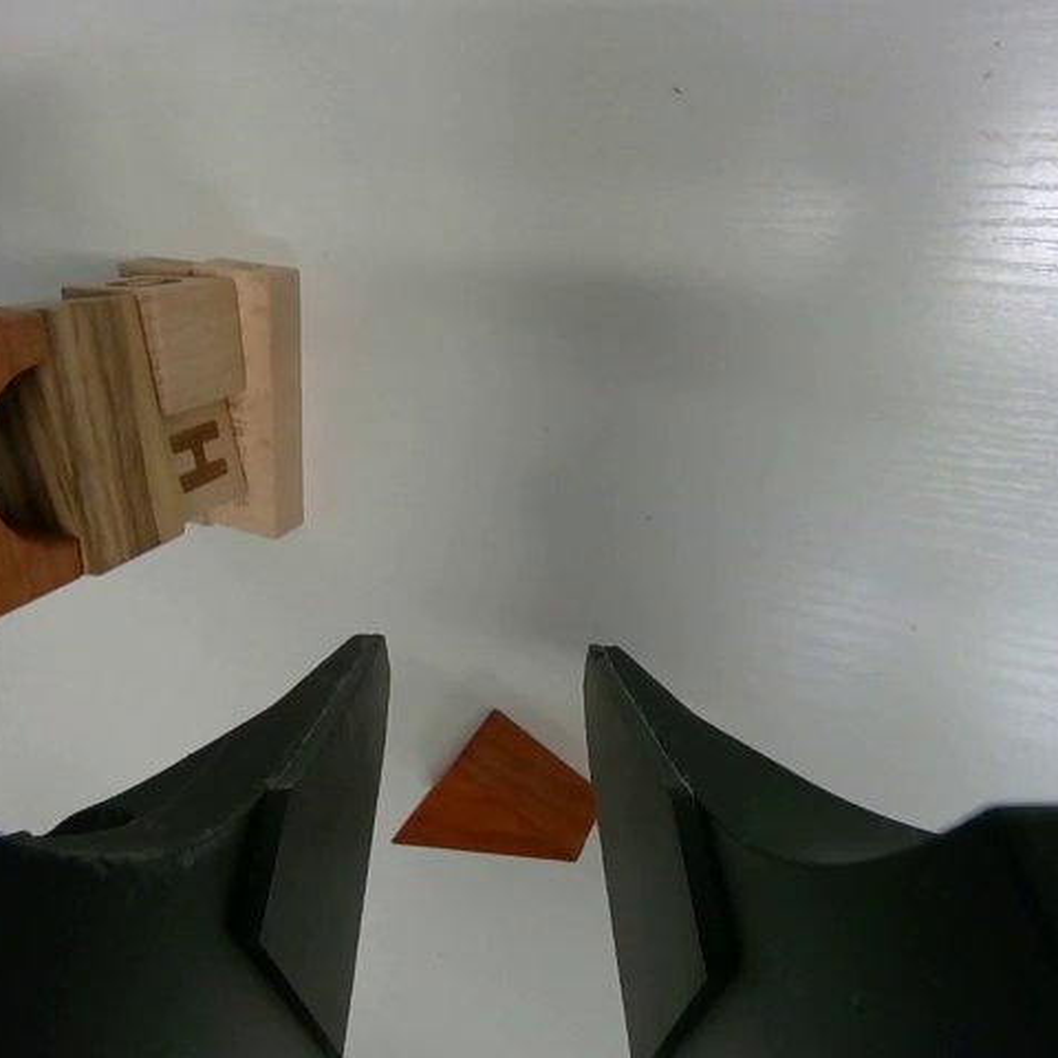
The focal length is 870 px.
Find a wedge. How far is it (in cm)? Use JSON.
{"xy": [501, 796], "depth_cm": 23.3}
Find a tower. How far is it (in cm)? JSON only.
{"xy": [106, 441], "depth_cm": 19.4}
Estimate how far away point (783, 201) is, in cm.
18.0
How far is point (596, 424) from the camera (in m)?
0.213
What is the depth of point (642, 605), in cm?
22.6
